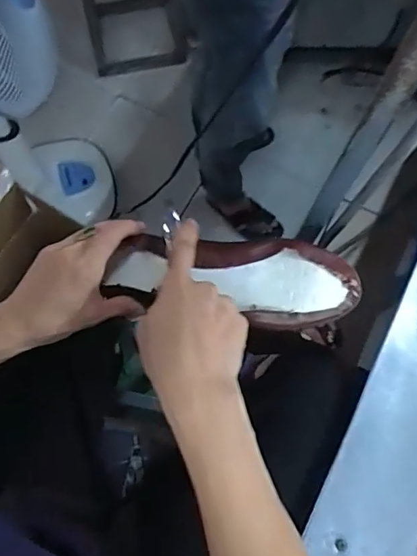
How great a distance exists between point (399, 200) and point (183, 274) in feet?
4.072

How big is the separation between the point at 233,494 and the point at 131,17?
1.790 metres

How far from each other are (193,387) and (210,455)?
41mm

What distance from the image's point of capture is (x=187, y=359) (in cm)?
31.8

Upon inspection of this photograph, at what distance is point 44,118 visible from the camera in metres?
1.491

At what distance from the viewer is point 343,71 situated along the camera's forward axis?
5.125 feet

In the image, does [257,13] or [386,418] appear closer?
[386,418]

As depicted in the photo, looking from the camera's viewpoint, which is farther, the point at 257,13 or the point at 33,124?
the point at 33,124

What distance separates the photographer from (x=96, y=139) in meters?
1.555

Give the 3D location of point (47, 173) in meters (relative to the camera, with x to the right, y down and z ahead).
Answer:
(-0.497, -0.322, 1.454)

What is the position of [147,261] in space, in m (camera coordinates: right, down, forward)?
(-0.058, -0.016, 0.456)

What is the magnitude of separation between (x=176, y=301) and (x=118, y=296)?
102 millimetres

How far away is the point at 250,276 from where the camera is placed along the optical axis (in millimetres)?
458

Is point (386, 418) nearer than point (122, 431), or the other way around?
point (386, 418)

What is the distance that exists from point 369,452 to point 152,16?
1.672 m

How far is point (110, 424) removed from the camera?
0.648 m

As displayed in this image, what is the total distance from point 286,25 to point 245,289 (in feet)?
1.911

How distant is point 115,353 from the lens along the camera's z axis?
0.955 meters

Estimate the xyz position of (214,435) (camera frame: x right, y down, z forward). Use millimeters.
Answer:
(3, 95, 299)

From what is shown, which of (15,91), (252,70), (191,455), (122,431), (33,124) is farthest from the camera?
(33,124)

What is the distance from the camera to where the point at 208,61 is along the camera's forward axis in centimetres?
94.2

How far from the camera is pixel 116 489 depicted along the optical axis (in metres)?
0.593

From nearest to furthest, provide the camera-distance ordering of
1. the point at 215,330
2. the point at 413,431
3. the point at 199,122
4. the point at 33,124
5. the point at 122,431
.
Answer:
the point at 215,330 → the point at 413,431 → the point at 122,431 → the point at 199,122 → the point at 33,124
